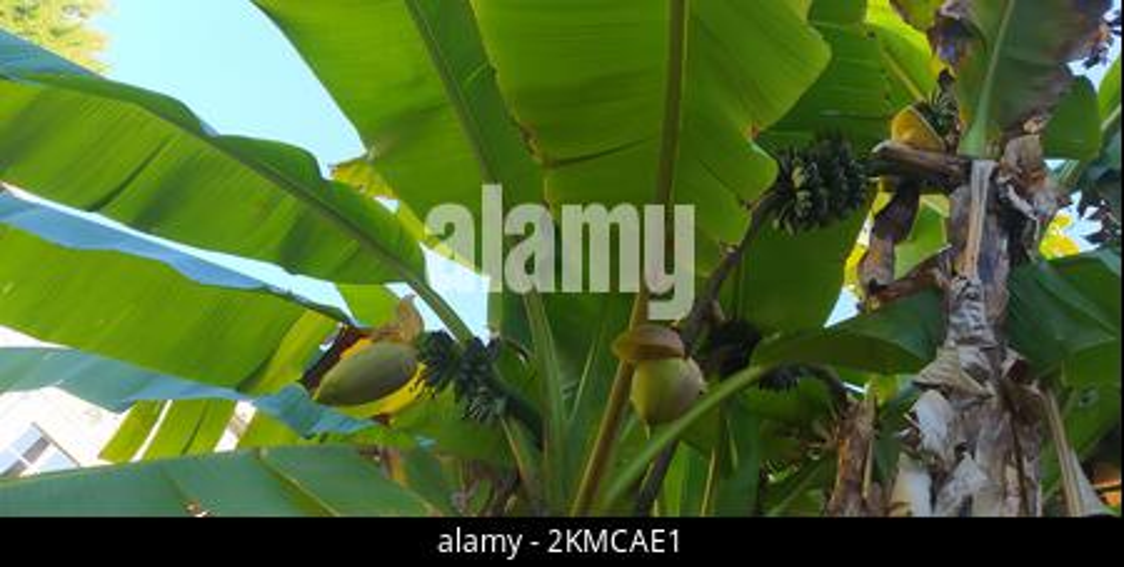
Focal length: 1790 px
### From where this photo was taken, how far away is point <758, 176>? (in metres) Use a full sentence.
The z-distance from the camera to point <758, 176> is 4.111 metres.

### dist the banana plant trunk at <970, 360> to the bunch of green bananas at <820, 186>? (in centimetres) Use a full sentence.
The straight-line distance between the banana plant trunk at <970, 360> and the bunch of green bananas at <820, 186> is 81.1 centimetres.

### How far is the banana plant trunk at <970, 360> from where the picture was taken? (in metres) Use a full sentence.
The distance from the camera to the banana plant trunk at <970, 360> is 3.410 metres.

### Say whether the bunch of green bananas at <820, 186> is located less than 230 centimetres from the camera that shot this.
nope

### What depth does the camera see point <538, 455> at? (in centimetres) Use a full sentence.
Along the camera's viewing axis, point <538, 455> is 440.0 centimetres out.

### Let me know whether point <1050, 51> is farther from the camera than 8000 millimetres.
nope

